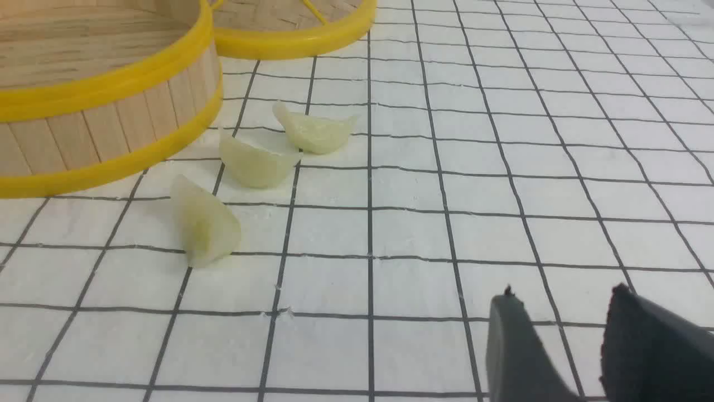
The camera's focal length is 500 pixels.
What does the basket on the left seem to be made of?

Bamboo or wood

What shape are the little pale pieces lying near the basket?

They are roughly crescent-shaped, like plump half-moons.

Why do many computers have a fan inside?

A fan moves air through the computer to keep its parts from overheating.

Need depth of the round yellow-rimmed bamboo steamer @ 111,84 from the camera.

about 29cm

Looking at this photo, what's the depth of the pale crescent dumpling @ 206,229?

about 27cm

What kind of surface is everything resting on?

Everything rests on a white surface with a grid of dark lines.

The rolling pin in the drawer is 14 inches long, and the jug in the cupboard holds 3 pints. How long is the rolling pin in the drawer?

14 inches

